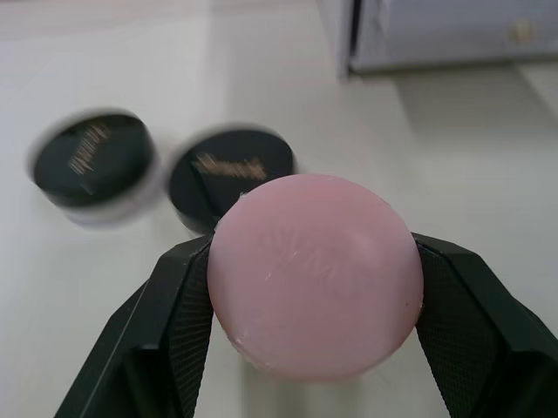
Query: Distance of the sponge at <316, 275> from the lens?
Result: 82 millimeters
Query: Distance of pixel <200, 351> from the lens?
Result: 78 millimeters
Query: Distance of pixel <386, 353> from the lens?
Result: 78 millimeters
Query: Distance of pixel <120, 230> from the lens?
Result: 166 millimeters
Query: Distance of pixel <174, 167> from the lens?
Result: 150 millimeters
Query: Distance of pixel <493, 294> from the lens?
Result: 65 millimeters
